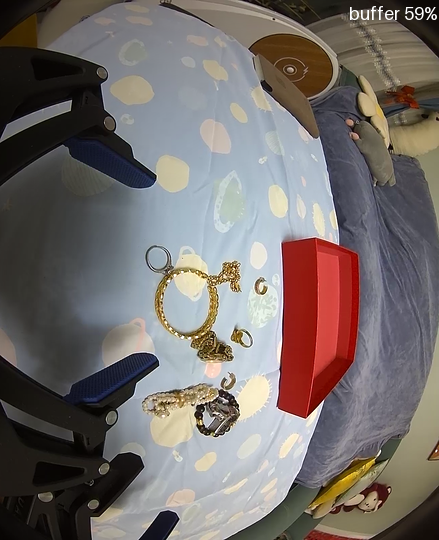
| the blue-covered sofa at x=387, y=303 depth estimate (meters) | 0.821 |
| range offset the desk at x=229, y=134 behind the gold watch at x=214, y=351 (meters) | 0.032 |
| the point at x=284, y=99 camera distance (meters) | 0.297 |
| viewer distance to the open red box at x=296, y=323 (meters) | 0.237 |
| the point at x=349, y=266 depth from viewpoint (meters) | 0.378 |
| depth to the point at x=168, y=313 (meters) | 0.160 |
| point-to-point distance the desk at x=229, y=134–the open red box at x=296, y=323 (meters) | 0.242 |
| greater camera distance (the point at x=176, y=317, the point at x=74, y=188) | point at x=176, y=317 |
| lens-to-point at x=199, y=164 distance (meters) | 0.182 |
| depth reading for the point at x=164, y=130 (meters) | 0.157 |
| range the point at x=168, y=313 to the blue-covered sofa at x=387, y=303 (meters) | 1.193 |
